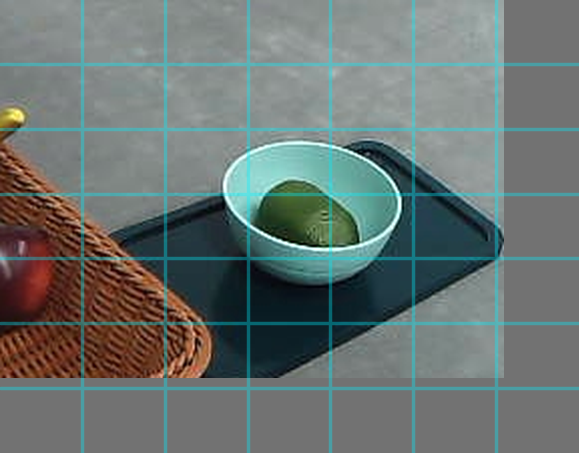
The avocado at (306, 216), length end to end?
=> Roughly 7.0 centimeters.
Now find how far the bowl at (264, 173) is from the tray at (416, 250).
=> Roughly 12.6 centimeters.
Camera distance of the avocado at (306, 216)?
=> Roughly 62.1 centimeters.
